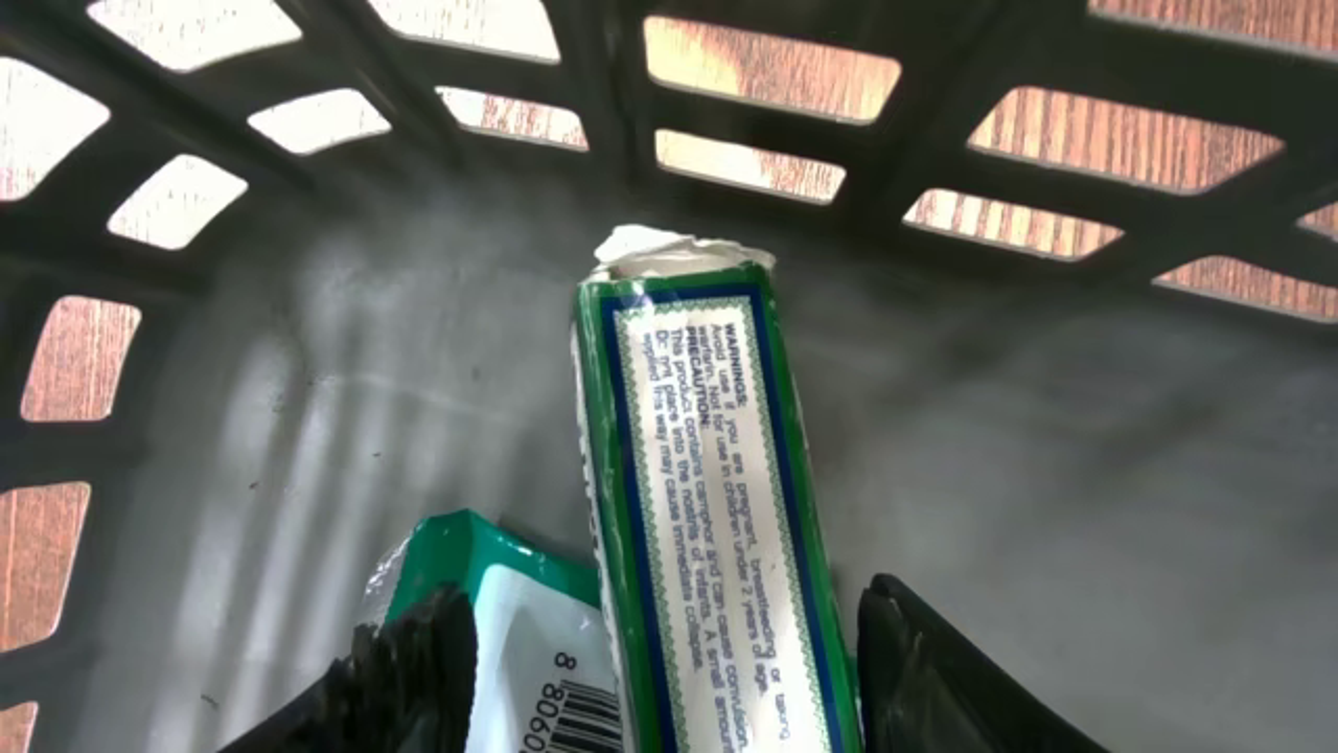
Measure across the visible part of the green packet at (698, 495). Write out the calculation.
Actual size ≈ 2.6 cm
Endpoints: (594, 512), (807, 478)
Size in pixels = √((807 - 594)² + (512 - 478)²) = 216 px
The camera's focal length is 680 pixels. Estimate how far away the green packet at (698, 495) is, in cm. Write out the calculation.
Distance = focal length × actual size / size in pixels = 680 × 2.6 / 216 = 8.2 cm
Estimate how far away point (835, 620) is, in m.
0.080
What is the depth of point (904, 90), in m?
0.066
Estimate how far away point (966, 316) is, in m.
0.112
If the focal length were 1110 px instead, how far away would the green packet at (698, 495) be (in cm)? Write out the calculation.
Distance = focal length × actual size / size in pixels = 1110 × 2.6 / 216 = 13.4 cm
